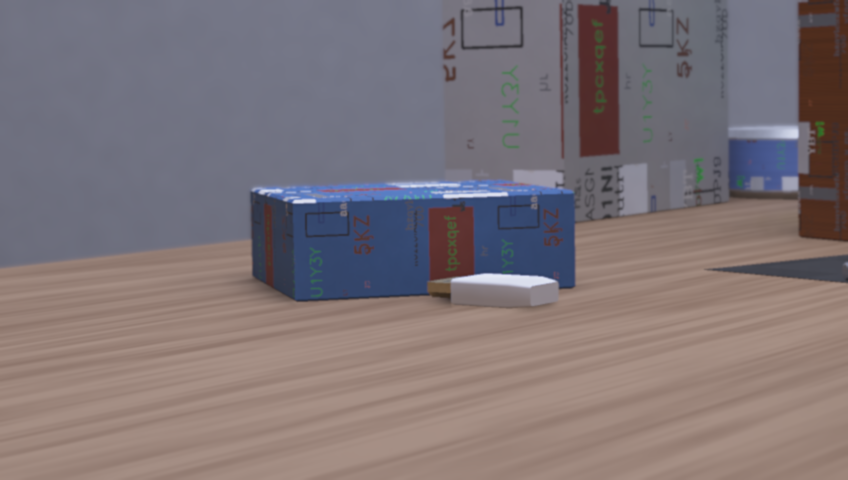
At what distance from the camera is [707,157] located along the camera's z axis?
87.8 cm

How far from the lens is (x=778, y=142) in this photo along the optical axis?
2.979 ft

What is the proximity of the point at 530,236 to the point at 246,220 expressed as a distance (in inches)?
105.14

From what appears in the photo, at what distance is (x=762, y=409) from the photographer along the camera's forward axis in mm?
329

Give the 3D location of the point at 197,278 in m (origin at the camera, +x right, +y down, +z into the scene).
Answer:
(-0.072, 0.012, 0.582)

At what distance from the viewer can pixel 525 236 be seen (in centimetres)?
52.6

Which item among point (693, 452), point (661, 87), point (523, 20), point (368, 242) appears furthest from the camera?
point (661, 87)

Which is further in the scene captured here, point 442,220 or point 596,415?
point 442,220

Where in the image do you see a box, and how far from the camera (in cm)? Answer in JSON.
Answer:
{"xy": [407, 236], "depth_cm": 51.7}

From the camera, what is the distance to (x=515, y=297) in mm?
485

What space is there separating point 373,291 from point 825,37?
0.788 feet

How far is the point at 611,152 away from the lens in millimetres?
805

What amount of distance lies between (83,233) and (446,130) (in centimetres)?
242.5

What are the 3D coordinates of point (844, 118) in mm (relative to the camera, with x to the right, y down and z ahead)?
(153, -44, 663)

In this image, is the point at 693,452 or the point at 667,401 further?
the point at 667,401

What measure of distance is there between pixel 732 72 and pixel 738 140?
91.86 inches

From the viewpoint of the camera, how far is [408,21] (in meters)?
3.166

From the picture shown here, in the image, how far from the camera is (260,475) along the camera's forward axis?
11.07 inches
